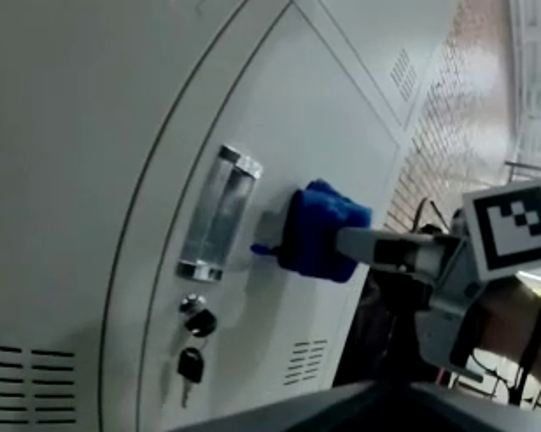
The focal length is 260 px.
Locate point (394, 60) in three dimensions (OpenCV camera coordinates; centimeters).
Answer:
(15.4, -22.9, 32.9)

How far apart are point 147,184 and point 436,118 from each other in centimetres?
157.1

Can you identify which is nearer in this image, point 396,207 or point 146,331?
point 146,331

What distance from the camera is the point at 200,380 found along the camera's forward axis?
184mm

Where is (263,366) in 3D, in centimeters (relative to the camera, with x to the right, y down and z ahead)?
(-1.7, 16.2, 27.4)

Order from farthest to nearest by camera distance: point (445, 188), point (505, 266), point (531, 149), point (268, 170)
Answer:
point (531, 149)
point (445, 188)
point (268, 170)
point (505, 266)

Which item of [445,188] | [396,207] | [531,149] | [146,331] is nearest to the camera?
[146,331]

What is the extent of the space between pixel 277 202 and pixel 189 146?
0.093 meters

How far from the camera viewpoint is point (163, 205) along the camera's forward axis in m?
0.196

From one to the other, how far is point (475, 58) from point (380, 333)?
217.5 centimetres

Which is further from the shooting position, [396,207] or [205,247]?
[396,207]

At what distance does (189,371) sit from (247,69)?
9.11 inches

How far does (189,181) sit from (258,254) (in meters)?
0.089

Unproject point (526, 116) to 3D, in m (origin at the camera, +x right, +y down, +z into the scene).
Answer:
(3.886, -1.919, 2.924)

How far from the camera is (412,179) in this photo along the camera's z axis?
4.024ft

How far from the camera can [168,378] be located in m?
0.208

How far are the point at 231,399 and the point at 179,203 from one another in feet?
0.656

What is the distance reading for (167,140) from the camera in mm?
191

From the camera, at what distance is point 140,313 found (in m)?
0.193

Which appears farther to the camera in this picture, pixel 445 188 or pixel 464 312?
pixel 445 188

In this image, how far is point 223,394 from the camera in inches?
9.57

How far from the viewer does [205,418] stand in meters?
0.232

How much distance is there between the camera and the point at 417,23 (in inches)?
13.58
